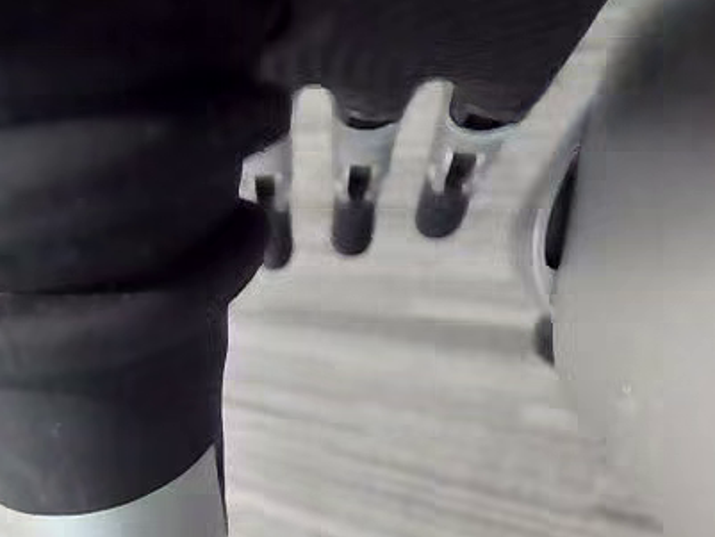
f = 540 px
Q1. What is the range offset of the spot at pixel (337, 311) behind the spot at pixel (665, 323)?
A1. 23.7 inches.

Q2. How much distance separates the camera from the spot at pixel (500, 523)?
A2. 24.0 inches.

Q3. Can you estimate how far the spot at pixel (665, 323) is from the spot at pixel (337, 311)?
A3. 24.1 inches.

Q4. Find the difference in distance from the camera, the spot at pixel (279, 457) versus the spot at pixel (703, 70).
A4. 23.5 inches.

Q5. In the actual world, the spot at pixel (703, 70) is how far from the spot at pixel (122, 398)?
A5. 5.1 inches.

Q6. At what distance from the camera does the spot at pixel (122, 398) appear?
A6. 2.2 inches.

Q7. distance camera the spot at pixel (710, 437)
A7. 4.7 inches.

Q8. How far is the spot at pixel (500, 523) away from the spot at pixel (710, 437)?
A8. 22.0 inches.

